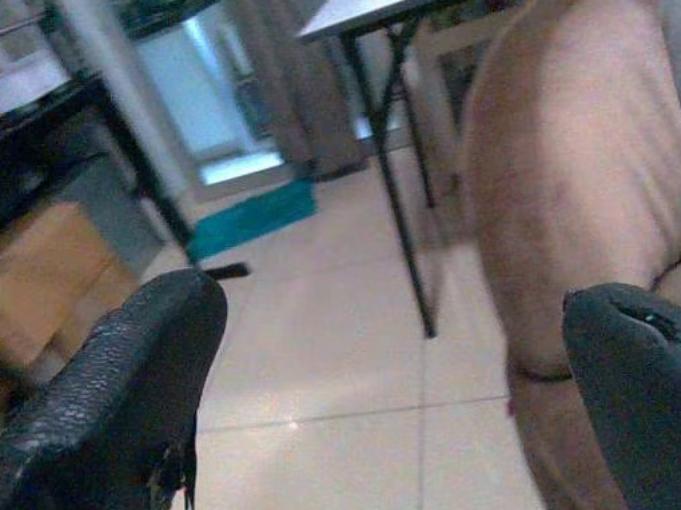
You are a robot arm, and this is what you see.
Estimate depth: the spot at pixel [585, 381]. 9.6 centimeters
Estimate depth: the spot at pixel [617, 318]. 8.3 centimeters
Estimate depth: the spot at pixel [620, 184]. 54.1 centimeters
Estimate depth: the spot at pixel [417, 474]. 94.1 centimeters
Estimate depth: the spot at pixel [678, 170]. 58.8 centimeters
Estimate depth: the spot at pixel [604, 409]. 8.9 centimeters
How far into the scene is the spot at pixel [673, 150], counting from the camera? 58.2 centimeters
